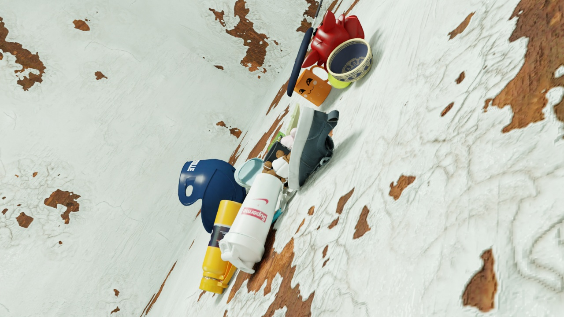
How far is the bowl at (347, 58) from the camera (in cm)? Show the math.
Edge pixels: (326, 60), (372, 60)
Physical span parallel to the image plane ~ 11.1 cm
Span in pixels = 372 - 326 = 46 px
Focal length ~ 400 px
Distance from the camera = focal length * physical span / span in pixels = 400 * 11.1 / 46 = 96.5 cm
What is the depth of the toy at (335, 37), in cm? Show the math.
Edge pixels: (302, 67), (356, 16)
Physical span parallel to the image plane ~ 19.7 cm
Span in pixels = sqrt((356 - 302)**2 + (67 - 16)**2) = 74 px
Distance from the camera = focal length * physical span / span in pixels = 400 * 19.7 / 74 = 106.5 cm
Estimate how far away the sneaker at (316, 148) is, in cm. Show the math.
Edge pixels: (309, 107), (297, 189)
Physical span parallel to the image plane ~ 17.6 cm
Span in pixels = sqrt((309 - 297)**2 + (189 - 107)**2) = 83 px
Distance from the camera = focal length * physical span / span in pixels = 400 * 17.6 / 83 = 84.8 cm
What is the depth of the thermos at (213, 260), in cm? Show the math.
Edge pixels: (237, 202), (212, 292)
Physical span parallel to the image plane ~ 24.4 cm
Span in pixels = sqrt((237 - 212)**2 + (292 - 202)**2) = 93 px
Distance from the camera = focal length * physical span / span in pixels = 400 * 24.4 / 93 = 104.9 cm
